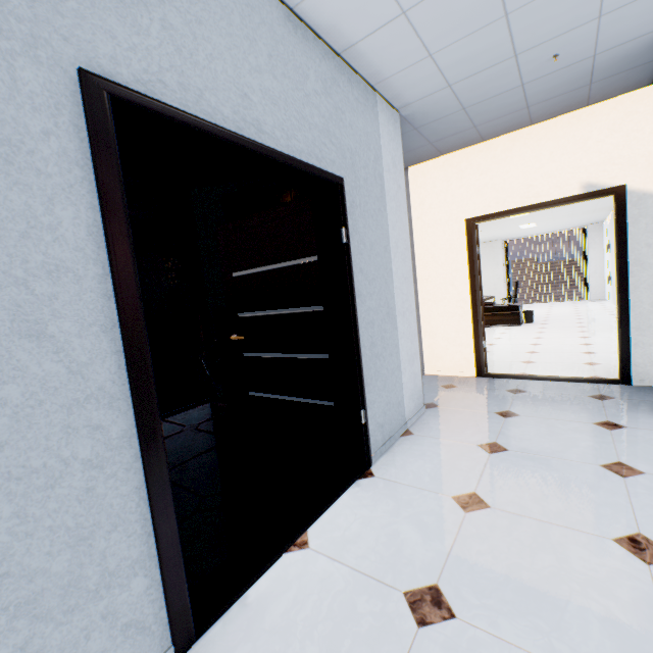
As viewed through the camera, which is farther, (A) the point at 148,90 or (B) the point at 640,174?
(B) the point at 640,174

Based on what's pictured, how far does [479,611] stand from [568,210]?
11130 mm

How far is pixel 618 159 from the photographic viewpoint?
338 cm

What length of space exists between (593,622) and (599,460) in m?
1.35

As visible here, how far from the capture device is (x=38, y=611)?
0.94 meters

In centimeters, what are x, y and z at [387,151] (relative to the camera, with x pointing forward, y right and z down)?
(295, 55, -158)

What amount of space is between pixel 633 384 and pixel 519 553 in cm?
316

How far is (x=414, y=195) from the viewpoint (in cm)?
464

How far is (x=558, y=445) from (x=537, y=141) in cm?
335

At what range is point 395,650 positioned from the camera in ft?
3.91

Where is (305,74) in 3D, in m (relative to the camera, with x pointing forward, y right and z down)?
(2.03, -0.13, -1.56)

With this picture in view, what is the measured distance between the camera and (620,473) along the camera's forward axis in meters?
2.06

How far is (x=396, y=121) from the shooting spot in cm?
314

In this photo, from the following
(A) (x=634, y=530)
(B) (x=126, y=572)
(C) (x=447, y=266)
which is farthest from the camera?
(C) (x=447, y=266)

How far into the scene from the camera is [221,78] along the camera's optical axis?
1.52 meters

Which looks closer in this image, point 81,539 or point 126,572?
point 81,539

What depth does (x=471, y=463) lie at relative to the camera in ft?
7.74

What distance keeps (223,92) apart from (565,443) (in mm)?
3200

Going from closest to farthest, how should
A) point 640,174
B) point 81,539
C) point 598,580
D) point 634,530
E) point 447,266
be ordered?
point 81,539, point 598,580, point 634,530, point 640,174, point 447,266

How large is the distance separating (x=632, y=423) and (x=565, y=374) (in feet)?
5.11

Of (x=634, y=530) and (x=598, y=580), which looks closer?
(x=598, y=580)

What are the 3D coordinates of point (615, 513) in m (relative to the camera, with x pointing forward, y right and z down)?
(1.73, 1.54, 0.99)

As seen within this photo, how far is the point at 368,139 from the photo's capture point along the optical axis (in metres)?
2.67
